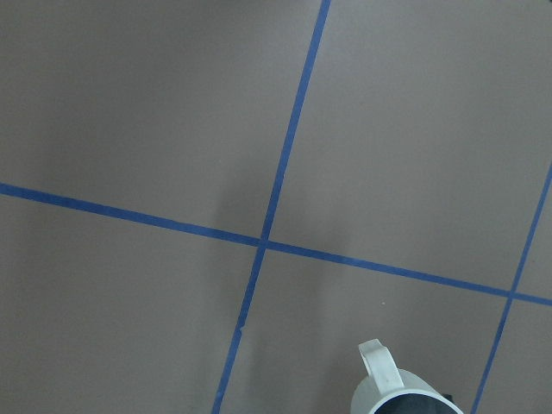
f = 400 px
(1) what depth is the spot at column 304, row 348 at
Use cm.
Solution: 46.8 cm
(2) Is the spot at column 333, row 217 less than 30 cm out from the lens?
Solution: no
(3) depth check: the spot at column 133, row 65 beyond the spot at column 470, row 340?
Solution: no
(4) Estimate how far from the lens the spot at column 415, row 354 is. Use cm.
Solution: 52.1 cm
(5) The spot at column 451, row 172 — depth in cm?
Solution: 48.1 cm
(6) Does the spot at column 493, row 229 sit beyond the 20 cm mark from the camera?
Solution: yes
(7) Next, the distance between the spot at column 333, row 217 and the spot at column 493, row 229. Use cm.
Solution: 23.2 cm
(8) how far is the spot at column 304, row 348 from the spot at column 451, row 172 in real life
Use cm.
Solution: 27.2 cm
